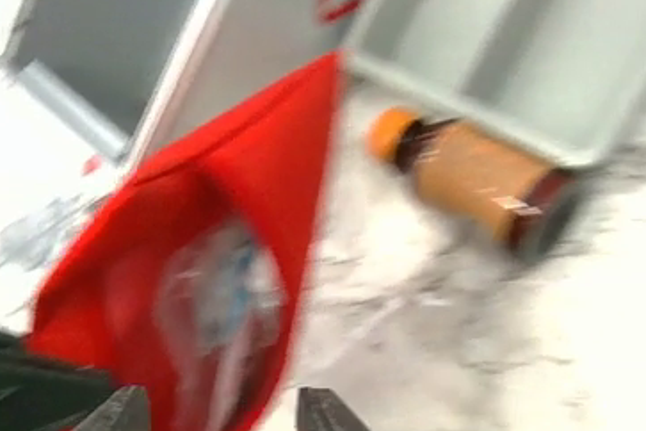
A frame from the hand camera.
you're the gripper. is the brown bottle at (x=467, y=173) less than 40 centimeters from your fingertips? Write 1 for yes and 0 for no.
1
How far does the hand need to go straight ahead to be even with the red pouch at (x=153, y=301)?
About 9.1 centimeters.
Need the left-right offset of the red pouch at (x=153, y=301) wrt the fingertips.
Estimate: 2.9 centimeters to the left.
